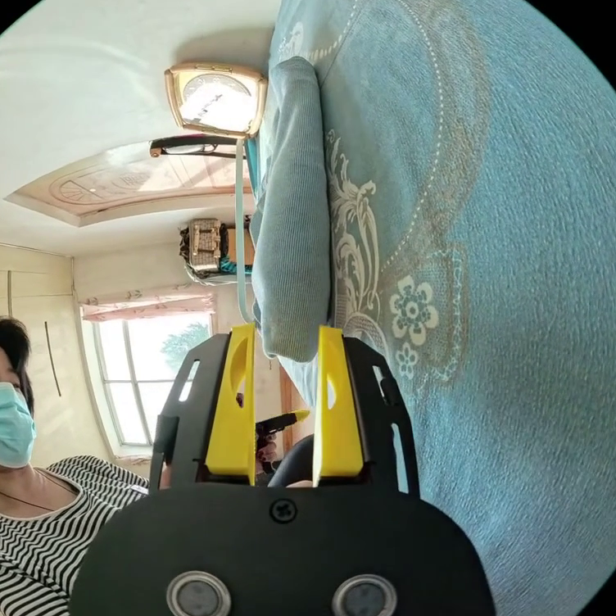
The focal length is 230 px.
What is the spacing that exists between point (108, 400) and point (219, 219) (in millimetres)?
3399

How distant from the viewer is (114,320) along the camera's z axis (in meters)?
2.478

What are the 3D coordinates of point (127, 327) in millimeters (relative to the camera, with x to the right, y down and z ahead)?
(-2633, 211, 2703)

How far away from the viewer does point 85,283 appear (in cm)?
225.3

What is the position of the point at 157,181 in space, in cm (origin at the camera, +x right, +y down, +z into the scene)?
(-105.4, -96.9, 132.9)

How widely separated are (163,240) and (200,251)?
0.890 m

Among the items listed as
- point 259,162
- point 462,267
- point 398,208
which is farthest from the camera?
point 259,162

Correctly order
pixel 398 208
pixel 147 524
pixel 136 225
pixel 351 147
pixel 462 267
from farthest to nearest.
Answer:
pixel 136 225, pixel 351 147, pixel 398 208, pixel 462 267, pixel 147 524

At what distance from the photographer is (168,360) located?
292.8 cm

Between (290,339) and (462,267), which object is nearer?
(462,267)

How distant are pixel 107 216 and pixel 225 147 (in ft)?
4.838

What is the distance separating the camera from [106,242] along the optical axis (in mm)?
2019

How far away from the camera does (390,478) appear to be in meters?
0.054

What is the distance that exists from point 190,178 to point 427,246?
1.848 meters

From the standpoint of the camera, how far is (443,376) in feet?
0.324

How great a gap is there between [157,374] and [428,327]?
3.757 m

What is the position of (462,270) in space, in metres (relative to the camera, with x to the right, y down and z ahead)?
(0.069, -0.018, 0.091)

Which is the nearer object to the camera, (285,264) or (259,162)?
(285,264)

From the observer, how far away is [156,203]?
1.653m

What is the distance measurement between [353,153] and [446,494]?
0.800 feet

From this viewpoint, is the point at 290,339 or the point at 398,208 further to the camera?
the point at 290,339

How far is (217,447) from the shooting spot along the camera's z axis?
5.8 centimetres

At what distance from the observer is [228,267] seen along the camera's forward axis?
2259 mm
